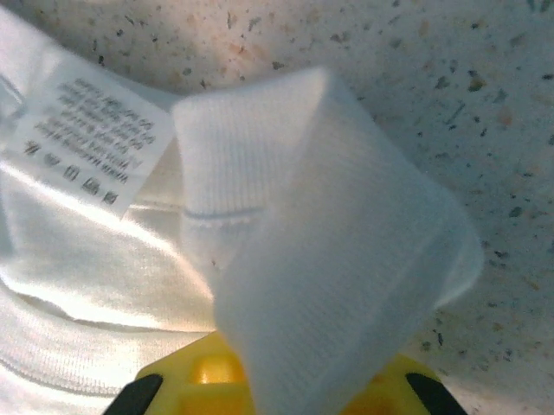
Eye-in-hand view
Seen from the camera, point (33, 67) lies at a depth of 90 millimeters.
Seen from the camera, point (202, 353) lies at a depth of 72 millimeters.
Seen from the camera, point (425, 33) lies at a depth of 62 millimeters.
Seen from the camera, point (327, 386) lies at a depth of 59 millimeters.
